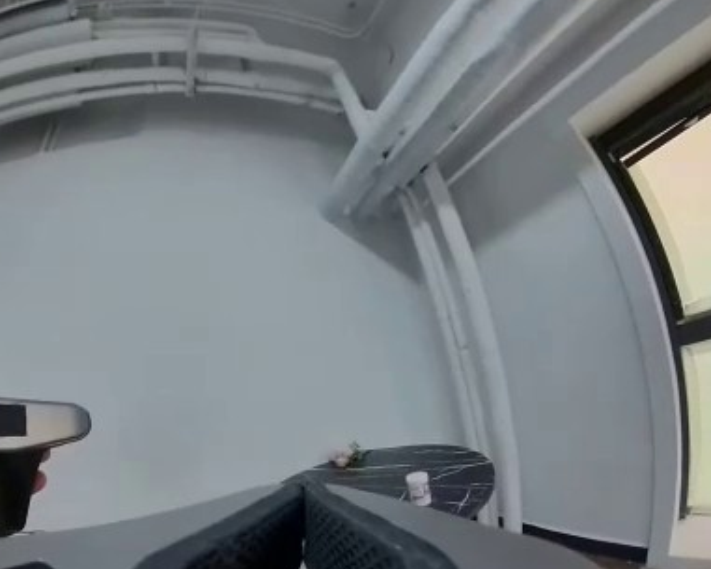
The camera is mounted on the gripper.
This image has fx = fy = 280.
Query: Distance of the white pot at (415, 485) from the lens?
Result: 0.607 m
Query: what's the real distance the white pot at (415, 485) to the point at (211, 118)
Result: 2.248 m
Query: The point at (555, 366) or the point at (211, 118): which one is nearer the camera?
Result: the point at (555, 366)
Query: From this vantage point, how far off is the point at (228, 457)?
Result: 0.976 m
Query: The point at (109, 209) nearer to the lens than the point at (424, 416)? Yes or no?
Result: yes
